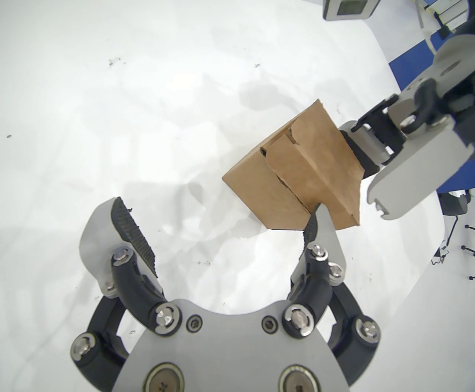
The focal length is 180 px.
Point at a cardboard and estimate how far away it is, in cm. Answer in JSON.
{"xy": [305, 165], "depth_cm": 11.4}
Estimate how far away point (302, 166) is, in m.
0.115
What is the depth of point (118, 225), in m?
0.081
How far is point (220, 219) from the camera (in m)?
0.186
